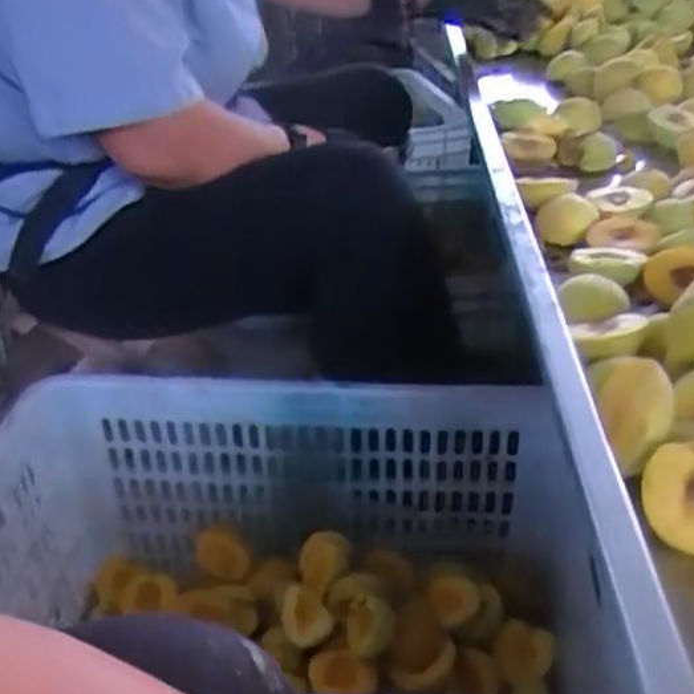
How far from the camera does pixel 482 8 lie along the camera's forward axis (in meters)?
1.25

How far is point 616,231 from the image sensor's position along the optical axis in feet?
2.57

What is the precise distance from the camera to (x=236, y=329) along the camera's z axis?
50.68 inches

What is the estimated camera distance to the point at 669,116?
1.02 meters

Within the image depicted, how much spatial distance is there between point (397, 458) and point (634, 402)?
0.37 m

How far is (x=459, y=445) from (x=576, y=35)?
2.265ft

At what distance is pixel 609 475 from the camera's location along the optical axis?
1.492 feet

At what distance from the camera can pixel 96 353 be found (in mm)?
1099

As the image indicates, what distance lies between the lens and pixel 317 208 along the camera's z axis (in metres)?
0.95

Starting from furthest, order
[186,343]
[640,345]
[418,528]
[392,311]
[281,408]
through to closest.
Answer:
1. [186,343]
2. [392,311]
3. [418,528]
4. [281,408]
5. [640,345]

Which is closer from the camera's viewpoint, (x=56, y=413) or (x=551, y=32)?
(x=56, y=413)

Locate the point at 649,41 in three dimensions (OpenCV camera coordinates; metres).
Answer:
(0.399, -0.402, 1.186)

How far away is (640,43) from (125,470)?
2.823 ft

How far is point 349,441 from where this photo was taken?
86.7 cm

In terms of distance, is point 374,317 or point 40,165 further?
point 374,317

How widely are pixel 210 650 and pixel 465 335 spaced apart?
0.73 metres

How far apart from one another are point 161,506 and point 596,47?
0.86 m

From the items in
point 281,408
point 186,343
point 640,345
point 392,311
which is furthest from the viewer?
point 186,343

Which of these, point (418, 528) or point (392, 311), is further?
point (392, 311)

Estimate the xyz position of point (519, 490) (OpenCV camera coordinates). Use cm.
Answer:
(17.4, 14.5, 88.8)

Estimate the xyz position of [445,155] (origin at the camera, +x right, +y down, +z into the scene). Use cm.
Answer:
(17.6, -34.3, 160.3)

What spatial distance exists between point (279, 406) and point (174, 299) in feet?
0.72

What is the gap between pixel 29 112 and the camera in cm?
97.8
